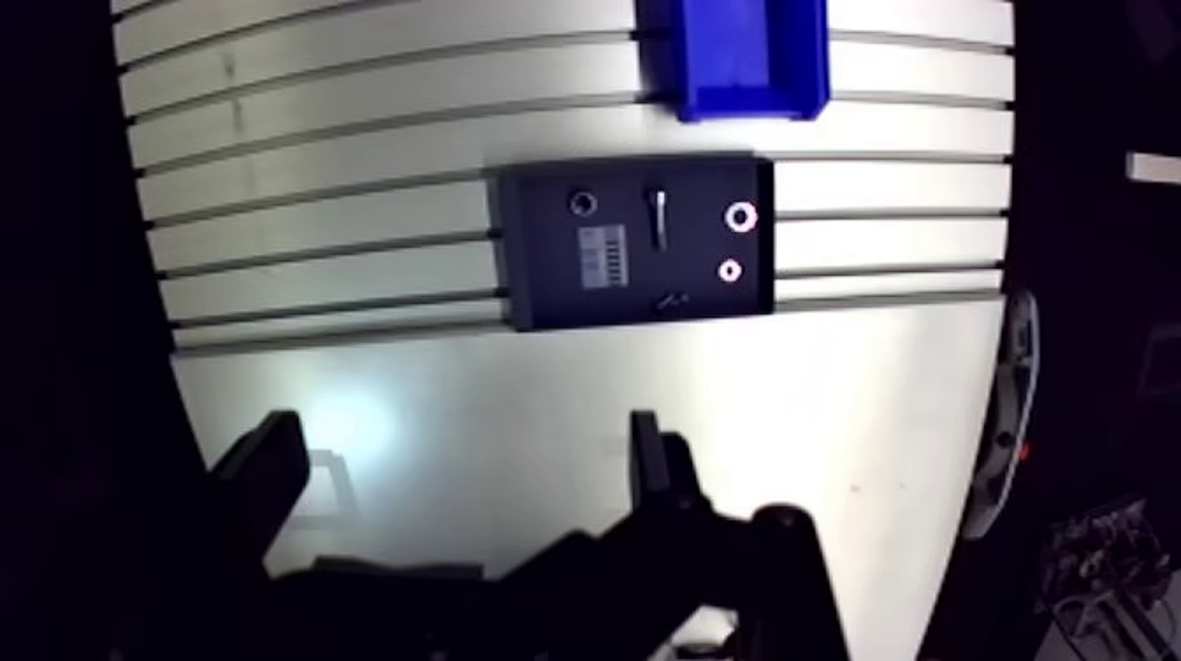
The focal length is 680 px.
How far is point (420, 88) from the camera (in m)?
0.49
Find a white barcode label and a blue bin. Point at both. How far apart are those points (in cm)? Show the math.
White barcode label: pixel (600, 239), depth ≈ 52.9 cm
Blue bin: pixel (747, 43), depth ≈ 47.3 cm
Gap across the image ≈ 18.9 cm
Depth gap = 52.9 - 47.3 = 5.6 cm
Straight-line distance = sqrt(gap across the image^2 + depth gap^2) = sqrt(18.9^2 + 5.6^2) = 19.7 cm
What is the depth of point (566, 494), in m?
0.62
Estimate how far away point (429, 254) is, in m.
0.54
